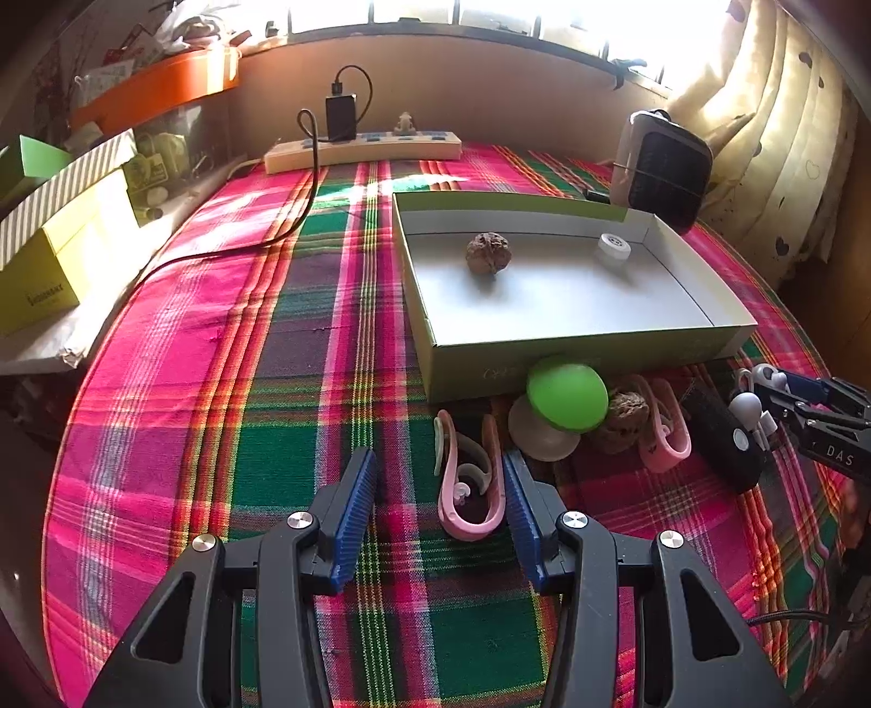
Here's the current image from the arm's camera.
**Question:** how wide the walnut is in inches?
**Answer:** 1.1

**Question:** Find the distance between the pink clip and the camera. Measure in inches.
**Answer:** 4.8

